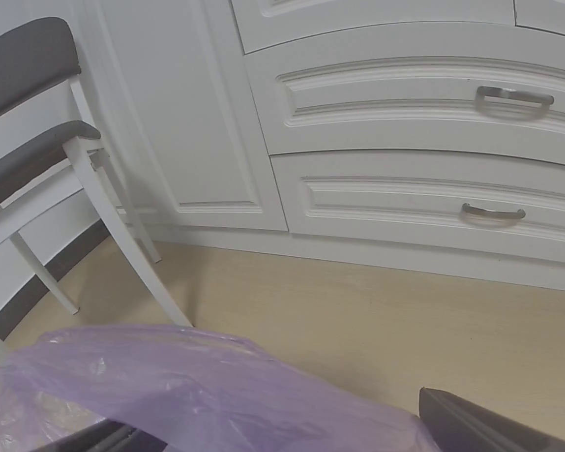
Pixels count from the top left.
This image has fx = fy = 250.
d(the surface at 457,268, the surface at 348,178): 284 millimetres.
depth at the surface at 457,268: 442 millimetres.
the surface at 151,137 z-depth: 598 millimetres.
